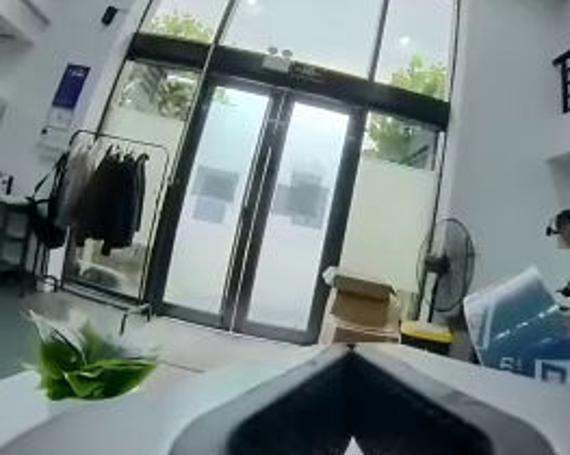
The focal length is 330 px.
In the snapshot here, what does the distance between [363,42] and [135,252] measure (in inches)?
125.14

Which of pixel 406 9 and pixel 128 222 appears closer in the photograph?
pixel 128 222

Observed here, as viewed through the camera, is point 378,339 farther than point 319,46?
No

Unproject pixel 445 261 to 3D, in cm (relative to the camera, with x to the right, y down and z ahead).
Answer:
(129.6, 30.0, 247.4)

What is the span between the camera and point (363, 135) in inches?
121.53

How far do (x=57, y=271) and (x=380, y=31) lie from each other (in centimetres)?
411.9

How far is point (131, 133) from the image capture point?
3.144m

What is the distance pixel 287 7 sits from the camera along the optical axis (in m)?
3.144

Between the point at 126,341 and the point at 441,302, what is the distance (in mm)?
2625

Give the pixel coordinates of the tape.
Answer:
(527, 323)

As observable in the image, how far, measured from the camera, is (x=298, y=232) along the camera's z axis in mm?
3106

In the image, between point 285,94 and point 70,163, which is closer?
point 70,163

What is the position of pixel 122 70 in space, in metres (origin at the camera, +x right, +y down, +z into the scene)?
(-1.754, -1.583, 3.118)

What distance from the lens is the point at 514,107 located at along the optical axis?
281.4cm

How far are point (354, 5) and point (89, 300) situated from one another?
4.097 m

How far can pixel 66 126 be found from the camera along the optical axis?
2.817 metres

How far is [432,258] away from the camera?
8.252 ft

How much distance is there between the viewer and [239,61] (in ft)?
10.061
